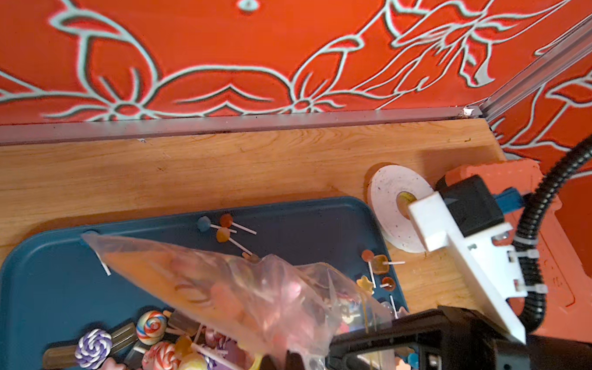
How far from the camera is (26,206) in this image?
0.252 metres

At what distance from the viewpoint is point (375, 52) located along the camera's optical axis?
405 mm

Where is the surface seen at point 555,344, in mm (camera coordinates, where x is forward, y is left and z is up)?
(155, -132, -77)

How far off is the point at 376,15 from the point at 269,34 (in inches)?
5.02

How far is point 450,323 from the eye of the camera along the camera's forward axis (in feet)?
0.514

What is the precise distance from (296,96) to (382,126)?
15.5cm

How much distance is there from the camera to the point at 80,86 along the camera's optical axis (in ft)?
0.943

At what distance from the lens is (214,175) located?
33.8 centimetres

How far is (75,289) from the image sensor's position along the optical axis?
23.7 centimetres

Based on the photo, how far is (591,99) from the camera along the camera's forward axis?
0.547m

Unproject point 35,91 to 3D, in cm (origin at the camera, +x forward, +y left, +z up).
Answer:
(27.4, 25.3, 8.4)

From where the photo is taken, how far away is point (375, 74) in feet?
1.463

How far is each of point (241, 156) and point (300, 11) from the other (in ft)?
0.523

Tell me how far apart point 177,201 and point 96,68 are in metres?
0.142

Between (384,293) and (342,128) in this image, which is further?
(342,128)

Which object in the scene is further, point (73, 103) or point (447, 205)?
point (73, 103)

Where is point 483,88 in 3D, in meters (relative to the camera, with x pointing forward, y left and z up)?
(0.606, -0.359, 0.173)

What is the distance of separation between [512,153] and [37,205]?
80.7 centimetres

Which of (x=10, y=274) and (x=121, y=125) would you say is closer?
(x=10, y=274)

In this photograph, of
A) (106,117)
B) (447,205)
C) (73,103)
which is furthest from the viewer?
(106,117)

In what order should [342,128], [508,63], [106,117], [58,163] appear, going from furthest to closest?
[508,63] > [342,128] > [106,117] > [58,163]

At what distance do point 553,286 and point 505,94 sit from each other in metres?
0.393

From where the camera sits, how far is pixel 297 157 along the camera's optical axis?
1.298 feet
